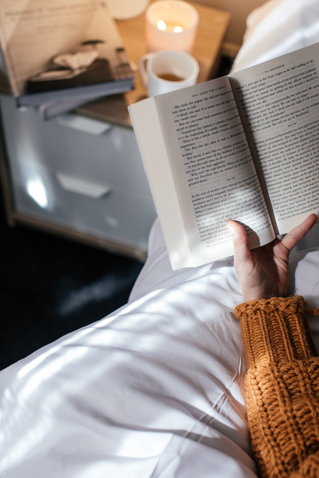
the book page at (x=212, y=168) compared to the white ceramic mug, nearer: the book page
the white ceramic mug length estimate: 0.097 metres
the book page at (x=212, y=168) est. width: 0.119 metres
